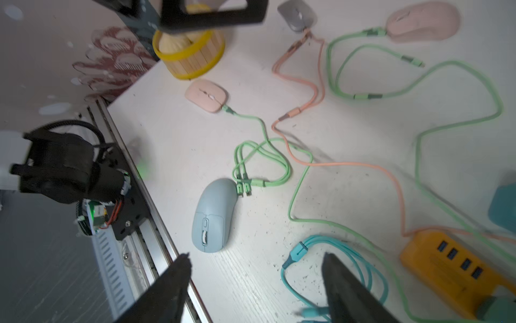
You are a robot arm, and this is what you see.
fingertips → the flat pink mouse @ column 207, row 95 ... 35.9 cm
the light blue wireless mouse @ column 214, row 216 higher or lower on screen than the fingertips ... Higher
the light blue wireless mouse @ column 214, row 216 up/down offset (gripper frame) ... 10.5 cm down
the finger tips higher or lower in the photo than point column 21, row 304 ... Higher
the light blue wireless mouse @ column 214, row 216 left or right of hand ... Left
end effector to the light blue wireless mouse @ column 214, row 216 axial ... 14.5 cm
